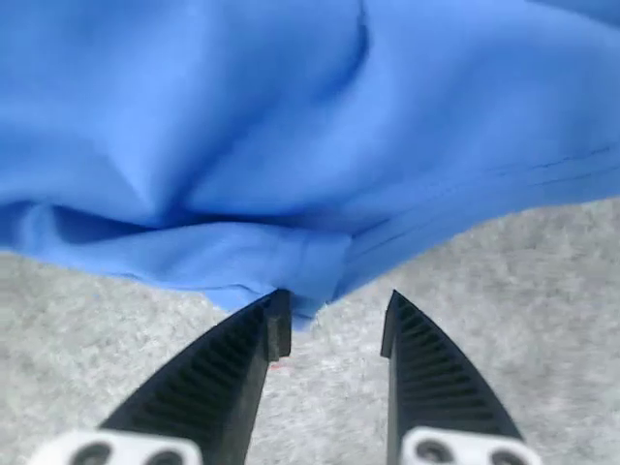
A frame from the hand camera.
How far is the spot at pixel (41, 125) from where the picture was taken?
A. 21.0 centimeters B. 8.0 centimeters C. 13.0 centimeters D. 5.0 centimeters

C

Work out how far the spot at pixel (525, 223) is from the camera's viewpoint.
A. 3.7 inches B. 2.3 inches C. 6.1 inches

C

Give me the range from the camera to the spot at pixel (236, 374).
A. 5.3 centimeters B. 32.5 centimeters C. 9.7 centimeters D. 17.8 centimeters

C

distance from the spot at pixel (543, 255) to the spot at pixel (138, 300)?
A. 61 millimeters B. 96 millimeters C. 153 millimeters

C

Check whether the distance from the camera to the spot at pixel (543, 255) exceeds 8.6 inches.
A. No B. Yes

A

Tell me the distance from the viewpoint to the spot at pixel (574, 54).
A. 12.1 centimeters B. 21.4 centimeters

A

